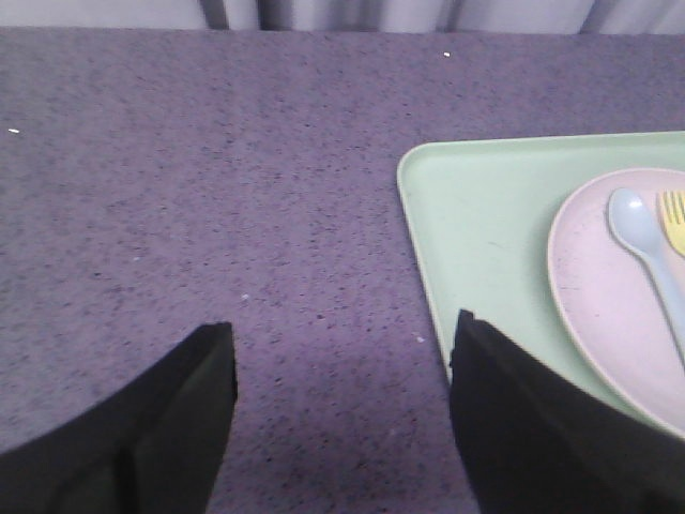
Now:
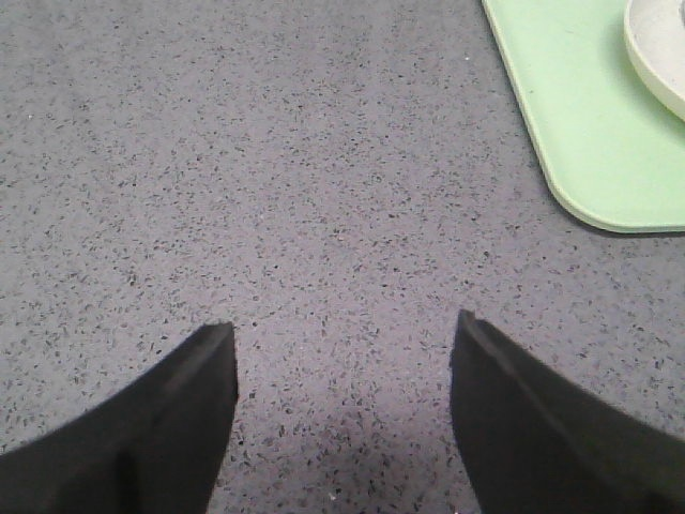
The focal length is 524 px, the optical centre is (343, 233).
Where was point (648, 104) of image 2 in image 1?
[569, 346]
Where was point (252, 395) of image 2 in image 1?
out of view
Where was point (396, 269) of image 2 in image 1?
out of view
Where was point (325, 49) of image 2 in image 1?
[236, 281]
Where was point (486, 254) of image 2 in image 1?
out of view
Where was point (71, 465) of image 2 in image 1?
on the gripper
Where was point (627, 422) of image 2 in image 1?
on the gripper
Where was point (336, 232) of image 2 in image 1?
out of view
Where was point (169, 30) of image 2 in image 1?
[57, 263]
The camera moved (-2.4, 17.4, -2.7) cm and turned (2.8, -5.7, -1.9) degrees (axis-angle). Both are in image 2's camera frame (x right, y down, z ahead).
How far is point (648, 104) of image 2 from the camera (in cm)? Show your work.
Same point in image 1: (569, 346)
Lens distortion: small
With the camera's turn undone = (569, 346) rotated by (-2.8, 5.7, 1.9) degrees = (633, 388)
Shift in y = 388 - 104 = 284 px
Pixels from centre = 388 - 233 = 155 px
Depth = (focal length * move down - pixels from centre * move ahead) / shift = (524 * 17.4 - 155 * (-2.7)) / 284 = (9117.6 - (-418.5)) / 284 = 9536.1 / 284 = 33.6 cm
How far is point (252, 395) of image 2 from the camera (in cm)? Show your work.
Same point in image 1: out of view, so can't triangulate
Depth by eye ~ 22.6 cm
